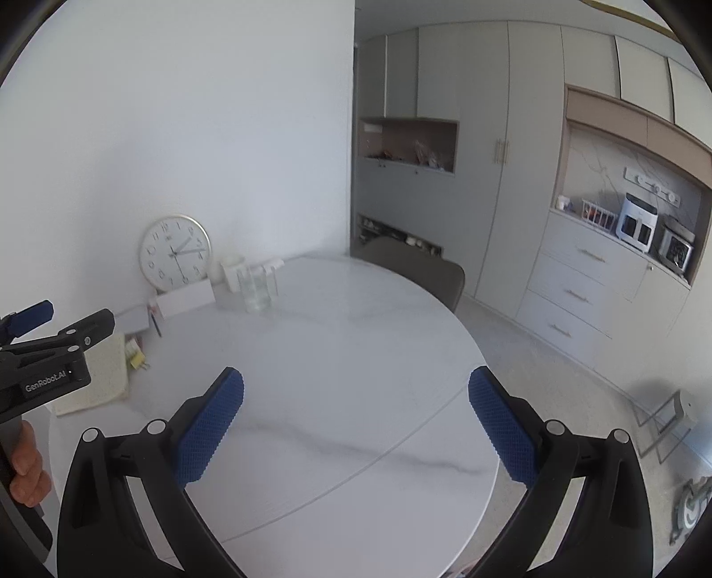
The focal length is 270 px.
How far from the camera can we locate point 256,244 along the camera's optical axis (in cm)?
95.2

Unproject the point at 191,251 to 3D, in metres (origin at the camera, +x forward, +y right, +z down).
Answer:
(0.752, -0.517, -0.134)

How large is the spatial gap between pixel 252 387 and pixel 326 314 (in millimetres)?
309

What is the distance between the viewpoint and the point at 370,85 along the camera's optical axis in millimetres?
2113

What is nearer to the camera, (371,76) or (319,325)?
(319,325)

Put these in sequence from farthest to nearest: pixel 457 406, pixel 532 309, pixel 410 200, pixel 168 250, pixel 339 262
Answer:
pixel 410 200
pixel 532 309
pixel 339 262
pixel 168 250
pixel 457 406

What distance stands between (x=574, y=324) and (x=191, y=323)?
2158 millimetres

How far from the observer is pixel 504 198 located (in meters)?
1.632

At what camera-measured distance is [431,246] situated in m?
2.362

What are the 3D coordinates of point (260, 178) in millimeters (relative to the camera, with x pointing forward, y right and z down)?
(845, -326, -397)

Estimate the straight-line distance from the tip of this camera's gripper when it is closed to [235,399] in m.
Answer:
0.059

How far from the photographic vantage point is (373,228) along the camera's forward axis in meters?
2.889

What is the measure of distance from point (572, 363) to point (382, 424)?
186.7 centimetres

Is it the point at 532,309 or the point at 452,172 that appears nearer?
the point at 532,309

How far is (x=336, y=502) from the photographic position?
13.89 inches

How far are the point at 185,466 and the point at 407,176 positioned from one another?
8.249 ft

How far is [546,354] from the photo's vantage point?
5.285ft

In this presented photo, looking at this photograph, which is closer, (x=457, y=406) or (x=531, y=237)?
(x=457, y=406)

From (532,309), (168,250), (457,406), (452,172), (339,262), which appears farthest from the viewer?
(452,172)

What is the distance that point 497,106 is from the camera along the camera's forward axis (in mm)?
1358

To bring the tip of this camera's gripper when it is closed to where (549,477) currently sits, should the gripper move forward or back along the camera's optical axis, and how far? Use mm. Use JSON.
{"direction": "back", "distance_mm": 82}

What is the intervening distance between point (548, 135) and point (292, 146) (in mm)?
1549

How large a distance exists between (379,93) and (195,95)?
2.124 meters

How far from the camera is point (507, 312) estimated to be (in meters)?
1.918

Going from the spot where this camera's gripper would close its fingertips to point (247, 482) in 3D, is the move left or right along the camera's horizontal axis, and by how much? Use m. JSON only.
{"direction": "left", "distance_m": 0.188}

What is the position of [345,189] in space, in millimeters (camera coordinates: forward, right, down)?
(1100, -40, -440)

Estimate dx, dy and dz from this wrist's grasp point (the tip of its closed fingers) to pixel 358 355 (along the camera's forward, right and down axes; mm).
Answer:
(518, 6, 112)
